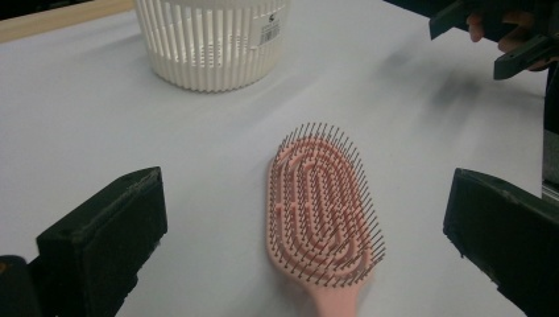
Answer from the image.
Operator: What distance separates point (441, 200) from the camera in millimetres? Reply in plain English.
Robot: It's about 241 mm away.
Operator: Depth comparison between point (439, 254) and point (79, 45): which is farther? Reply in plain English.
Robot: Point (79, 45) lies farther out.
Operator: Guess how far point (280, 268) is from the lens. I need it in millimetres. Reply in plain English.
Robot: Close to 168 mm.
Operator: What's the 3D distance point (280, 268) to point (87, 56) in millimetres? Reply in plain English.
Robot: roughly 296 mm
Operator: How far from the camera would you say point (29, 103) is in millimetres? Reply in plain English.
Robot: It's roughly 243 mm from the lens.
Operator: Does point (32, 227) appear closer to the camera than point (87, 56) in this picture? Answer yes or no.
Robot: yes
